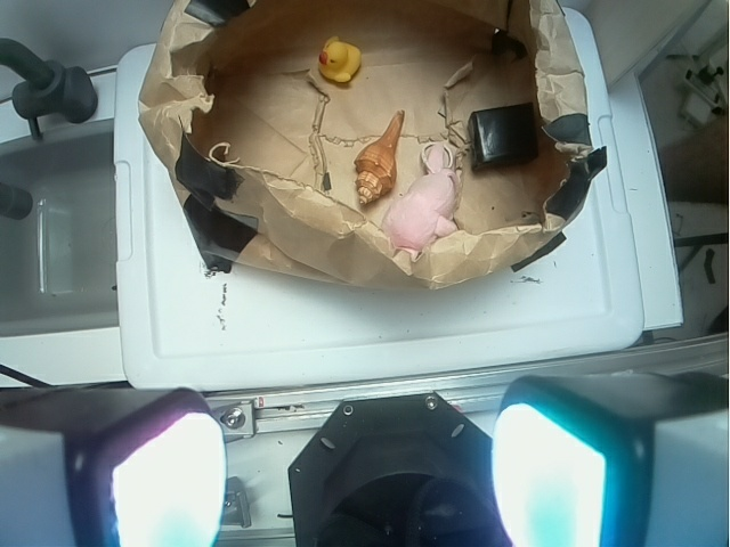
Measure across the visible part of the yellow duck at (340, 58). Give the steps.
Physical size ≈ 3.0 cm
Edges: (330, 81), (347, 44)
Size in pixels = √((347 − 330)² + (81 − 44)²) = 41 px
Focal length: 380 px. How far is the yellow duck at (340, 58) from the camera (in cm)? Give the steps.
Depth = focal length × physical size / size in pixels = 380 × 3.0 / 41 = 27.8 cm
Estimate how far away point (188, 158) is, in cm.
19.6
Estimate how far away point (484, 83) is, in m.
0.292
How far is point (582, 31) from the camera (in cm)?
29.5
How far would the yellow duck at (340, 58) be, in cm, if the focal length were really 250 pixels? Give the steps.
Depth = focal length × physical size / size in pixels = 250 × 3.0 / 41 = 18.3 cm
